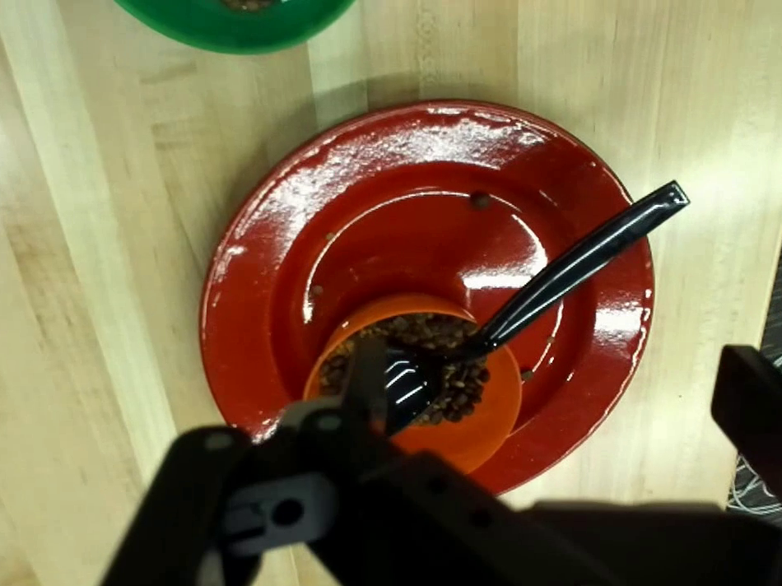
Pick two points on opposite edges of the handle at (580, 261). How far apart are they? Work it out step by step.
Real size ≈ 13.5 cm
Edge pixels: (457, 356), (679, 187)
Apparent size = √((679 − 457)² + (356 − 187)²) = 279 px
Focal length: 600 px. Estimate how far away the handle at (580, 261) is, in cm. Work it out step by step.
Distance from the camera = focal length × real size ÷ apparent size = 600 × 13.5 ÷ 279 = 29.0 cm
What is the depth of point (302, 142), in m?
0.308
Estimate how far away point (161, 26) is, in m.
0.234
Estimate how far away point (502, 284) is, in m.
0.361
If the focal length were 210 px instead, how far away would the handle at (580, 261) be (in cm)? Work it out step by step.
Distance from the camera = focal length × real size ÷ apparent size = 210 × 13.5 ÷ 279 = 10.2 cm
